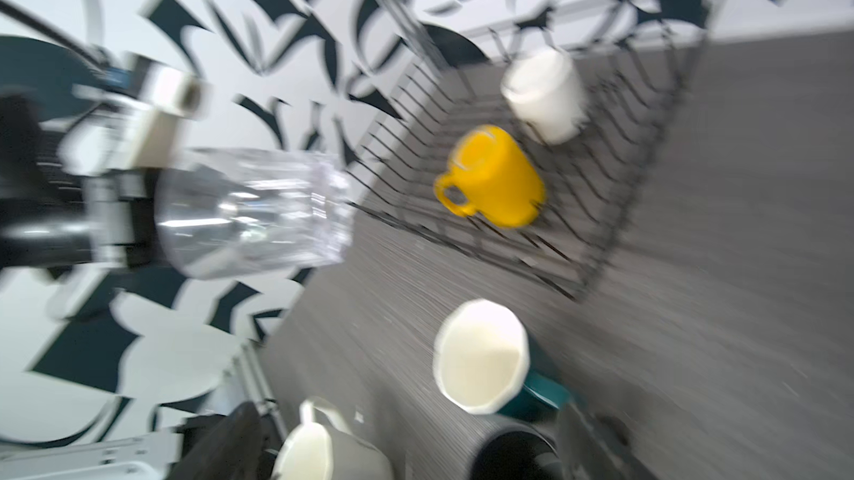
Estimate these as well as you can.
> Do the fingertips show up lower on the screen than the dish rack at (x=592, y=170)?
yes
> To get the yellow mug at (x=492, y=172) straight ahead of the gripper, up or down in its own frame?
down
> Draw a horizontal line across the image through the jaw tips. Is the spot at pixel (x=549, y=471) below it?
yes
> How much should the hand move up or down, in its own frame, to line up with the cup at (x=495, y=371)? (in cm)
17.5 centimetres down
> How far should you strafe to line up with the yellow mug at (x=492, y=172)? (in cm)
8.1 centimetres right
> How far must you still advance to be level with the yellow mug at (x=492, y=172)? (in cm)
approximately 30.6 centimetres
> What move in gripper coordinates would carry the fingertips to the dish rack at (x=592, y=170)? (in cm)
22.0 centimetres right, 7.0 centimetres down and 36.5 centimetres forward
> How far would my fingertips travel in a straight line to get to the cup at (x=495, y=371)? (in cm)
approximately 25.2 centimetres
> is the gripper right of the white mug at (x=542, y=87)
no
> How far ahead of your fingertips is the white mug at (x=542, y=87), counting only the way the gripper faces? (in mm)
approximately 380 millimetres
